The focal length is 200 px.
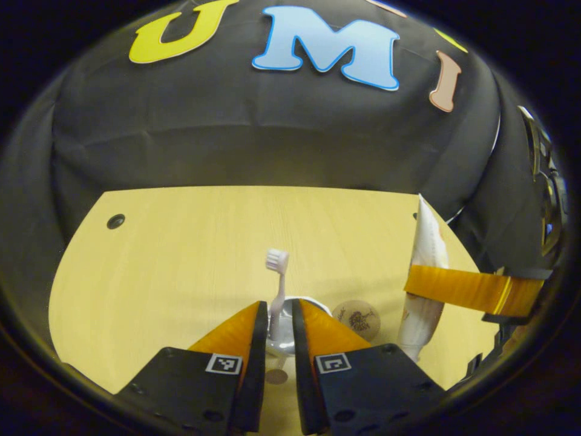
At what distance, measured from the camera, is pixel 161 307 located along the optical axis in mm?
225

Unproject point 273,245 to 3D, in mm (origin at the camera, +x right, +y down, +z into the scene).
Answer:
(-32, 61, 374)

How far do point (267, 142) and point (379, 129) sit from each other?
328 mm

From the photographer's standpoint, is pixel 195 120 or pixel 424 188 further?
pixel 424 188

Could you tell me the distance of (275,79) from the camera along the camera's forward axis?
338 millimetres

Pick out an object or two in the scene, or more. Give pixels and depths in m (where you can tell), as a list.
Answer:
- pale toothbrush (278, 309)
- light wooden desktop (177, 266): 0.294 m
- white cup (281, 341)
- round wooden coaster (356, 318): 0.271 m
- tube (428, 242)

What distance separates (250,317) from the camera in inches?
4.57

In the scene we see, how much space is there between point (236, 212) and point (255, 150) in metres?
0.193

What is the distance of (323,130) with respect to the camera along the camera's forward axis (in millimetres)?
454

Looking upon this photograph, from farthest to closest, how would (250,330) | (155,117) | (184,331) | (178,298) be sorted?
(155,117) → (178,298) → (184,331) → (250,330)

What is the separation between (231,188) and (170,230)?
21.9cm

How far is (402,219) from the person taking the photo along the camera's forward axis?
20.54 inches

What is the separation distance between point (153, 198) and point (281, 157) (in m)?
0.374

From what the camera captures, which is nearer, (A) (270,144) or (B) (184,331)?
(B) (184,331)

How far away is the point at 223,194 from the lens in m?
0.483

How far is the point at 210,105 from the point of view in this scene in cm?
35.7

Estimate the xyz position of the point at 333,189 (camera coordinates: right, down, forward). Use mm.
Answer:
(135, -101, 586)

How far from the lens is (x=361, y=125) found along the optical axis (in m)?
0.452
